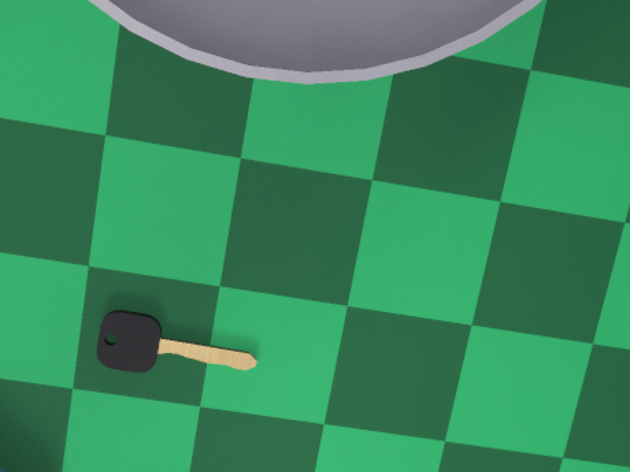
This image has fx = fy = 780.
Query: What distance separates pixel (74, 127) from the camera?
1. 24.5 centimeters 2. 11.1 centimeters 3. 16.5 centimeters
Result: 1
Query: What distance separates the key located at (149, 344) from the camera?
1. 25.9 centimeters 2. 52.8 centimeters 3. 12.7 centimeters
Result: 1
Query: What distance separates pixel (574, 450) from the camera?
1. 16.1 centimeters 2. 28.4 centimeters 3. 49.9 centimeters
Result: 2
